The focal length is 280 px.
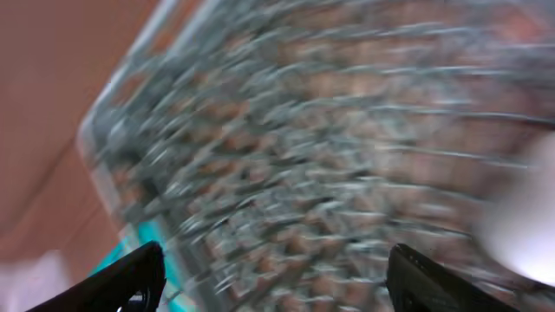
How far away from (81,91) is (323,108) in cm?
46.3

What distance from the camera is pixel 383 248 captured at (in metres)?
0.293

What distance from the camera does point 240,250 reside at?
38.4cm

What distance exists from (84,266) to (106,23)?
1.612ft

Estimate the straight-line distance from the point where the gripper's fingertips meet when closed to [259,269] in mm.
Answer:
300

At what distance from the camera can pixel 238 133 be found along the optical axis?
379mm

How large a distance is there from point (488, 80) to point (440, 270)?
24.6 cm

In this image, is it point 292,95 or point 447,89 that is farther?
point 292,95

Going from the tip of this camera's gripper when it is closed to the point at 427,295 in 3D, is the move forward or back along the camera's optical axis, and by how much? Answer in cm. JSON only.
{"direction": "back", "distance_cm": 2.3}

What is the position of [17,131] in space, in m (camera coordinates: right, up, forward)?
(-0.476, 0.044, 0.516)

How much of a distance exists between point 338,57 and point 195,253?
13.12 inches

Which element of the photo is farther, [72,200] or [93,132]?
[72,200]

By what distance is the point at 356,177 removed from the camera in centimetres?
30.4

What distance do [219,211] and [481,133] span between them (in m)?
0.319

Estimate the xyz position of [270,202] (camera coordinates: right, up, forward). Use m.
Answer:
(-0.006, -0.060, 0.359)

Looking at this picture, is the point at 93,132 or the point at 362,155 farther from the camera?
the point at 93,132

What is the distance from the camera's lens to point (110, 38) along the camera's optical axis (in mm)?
463

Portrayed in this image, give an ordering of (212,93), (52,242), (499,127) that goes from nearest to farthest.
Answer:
(499,127) < (212,93) < (52,242)

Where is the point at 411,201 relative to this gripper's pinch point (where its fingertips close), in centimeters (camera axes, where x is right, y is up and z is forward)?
(13.7, -1.2, 18.6)

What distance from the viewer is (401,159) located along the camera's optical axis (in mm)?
284

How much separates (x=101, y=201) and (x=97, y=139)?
0.206 meters

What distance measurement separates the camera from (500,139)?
244 millimetres

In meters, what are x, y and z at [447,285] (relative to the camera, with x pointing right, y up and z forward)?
(0.040, -0.030, 0.065)

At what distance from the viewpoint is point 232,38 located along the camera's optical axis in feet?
1.198

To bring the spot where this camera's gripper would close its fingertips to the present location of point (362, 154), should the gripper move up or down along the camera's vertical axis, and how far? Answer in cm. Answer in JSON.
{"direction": "up", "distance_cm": 3.5}

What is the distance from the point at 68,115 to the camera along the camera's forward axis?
548 millimetres

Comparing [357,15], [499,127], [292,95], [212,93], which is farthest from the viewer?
[212,93]
